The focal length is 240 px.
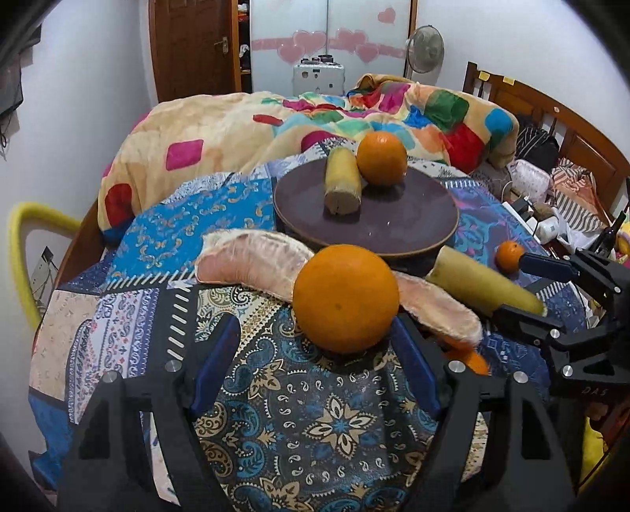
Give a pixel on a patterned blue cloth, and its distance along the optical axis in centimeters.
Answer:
(315,414), 11.5 centimeters

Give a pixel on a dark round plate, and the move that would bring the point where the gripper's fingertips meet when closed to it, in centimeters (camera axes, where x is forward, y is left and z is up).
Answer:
(410, 221), offset (9.8, -9.4, 6.8)

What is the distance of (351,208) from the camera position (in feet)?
0.735

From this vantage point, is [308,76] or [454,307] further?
[308,76]

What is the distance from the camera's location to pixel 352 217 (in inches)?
9.09

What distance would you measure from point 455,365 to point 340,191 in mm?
174

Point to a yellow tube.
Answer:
(23, 216)

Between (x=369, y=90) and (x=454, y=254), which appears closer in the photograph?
(x=454, y=254)

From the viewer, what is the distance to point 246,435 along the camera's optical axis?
103 millimetres

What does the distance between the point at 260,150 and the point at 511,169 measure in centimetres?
94.1

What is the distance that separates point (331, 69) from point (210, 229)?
5.372ft

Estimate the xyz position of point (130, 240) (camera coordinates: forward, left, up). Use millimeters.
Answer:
(224, 220, 17)

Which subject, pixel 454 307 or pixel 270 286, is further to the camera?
pixel 270 286

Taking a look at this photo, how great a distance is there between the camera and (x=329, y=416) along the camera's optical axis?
0.372 feet

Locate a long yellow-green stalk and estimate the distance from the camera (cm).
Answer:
[484,284], 14.1 cm

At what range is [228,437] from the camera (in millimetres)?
101

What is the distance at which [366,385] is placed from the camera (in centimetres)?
12.7

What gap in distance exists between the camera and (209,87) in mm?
1850

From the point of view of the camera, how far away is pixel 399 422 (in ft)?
0.353

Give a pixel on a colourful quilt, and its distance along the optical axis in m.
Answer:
(236, 130), 0.478 m

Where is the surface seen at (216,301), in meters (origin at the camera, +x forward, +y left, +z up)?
(0.172, 0.076, -0.036)

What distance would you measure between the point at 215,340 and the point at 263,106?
753 millimetres
